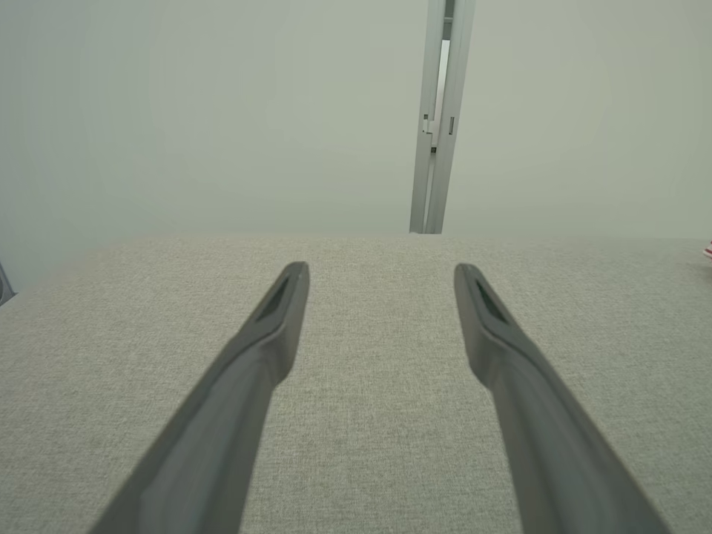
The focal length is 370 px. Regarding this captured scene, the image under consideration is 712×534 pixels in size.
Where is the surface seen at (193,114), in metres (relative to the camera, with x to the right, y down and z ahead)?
(-0.323, -0.304, 0.717)

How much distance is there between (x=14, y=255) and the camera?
2.821 feet

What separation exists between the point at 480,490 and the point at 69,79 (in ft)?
3.033

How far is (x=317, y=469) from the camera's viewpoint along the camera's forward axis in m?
0.219

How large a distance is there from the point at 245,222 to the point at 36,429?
0.629 meters

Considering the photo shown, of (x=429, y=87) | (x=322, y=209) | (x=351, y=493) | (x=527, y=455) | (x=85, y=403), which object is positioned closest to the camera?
(x=527, y=455)

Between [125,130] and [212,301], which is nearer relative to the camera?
[212,301]

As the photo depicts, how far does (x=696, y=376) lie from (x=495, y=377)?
0.317 m

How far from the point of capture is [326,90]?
27.52 inches

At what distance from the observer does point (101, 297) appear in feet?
1.208

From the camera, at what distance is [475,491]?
209 mm

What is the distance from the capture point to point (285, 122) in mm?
727

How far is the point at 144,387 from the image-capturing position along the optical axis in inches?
10.50

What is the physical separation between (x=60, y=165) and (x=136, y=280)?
0.579 metres

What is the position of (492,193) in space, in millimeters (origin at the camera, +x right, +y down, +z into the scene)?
(308, -167, 799)

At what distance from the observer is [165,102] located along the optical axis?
0.705m

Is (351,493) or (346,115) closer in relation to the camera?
(351,493)

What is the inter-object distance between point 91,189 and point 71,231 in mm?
127

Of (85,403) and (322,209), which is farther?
(322,209)

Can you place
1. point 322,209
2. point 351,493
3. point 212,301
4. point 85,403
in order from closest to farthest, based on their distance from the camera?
point 351,493
point 85,403
point 212,301
point 322,209

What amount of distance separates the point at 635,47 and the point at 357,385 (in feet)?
2.779

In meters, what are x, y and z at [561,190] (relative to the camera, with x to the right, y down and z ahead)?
(0.469, -0.175, 0.798)

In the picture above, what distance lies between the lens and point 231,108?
2.336ft
